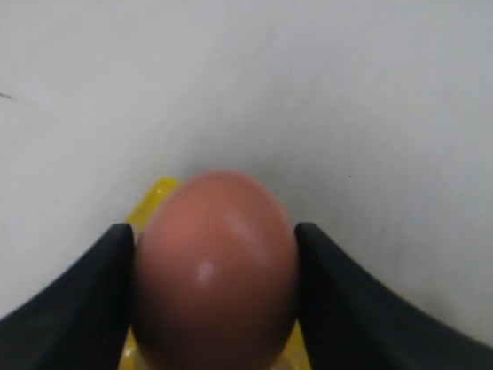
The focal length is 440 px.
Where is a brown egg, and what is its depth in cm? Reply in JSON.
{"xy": [215, 258], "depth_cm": 9.4}
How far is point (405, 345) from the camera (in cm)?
6.5
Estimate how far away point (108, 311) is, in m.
0.094
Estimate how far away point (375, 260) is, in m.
0.216
